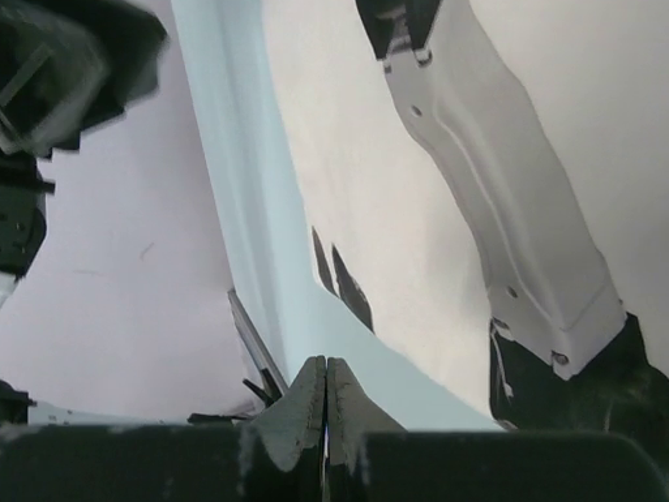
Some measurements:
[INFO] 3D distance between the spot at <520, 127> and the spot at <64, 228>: 76.6 centimetres.
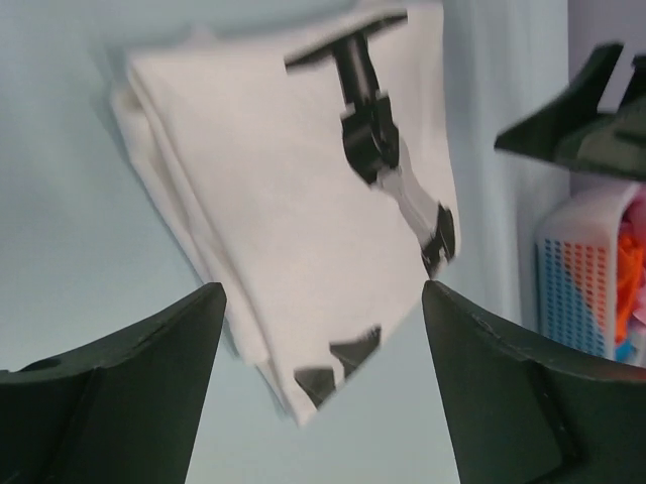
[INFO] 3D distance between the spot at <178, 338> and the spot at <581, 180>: 75.0 centimetres.
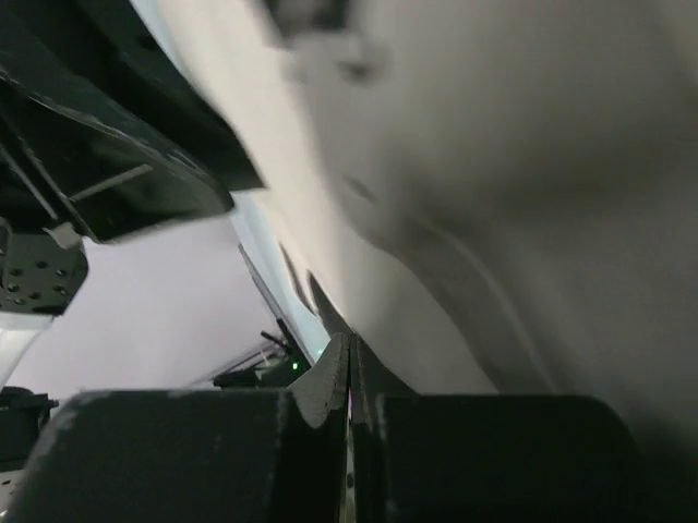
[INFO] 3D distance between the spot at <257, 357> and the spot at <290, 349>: 36.6 centimetres.
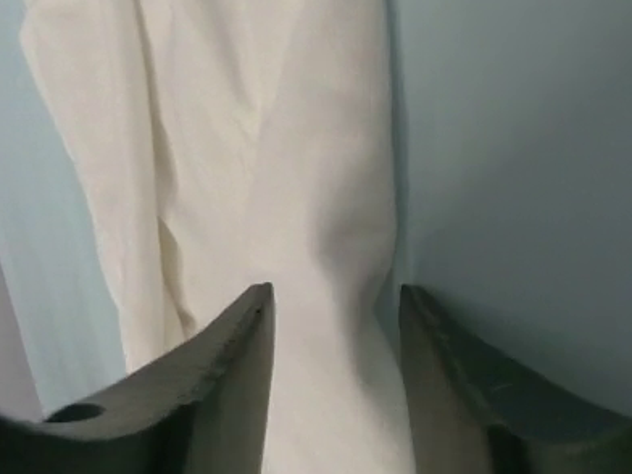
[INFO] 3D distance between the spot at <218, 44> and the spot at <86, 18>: 10.0 centimetres.
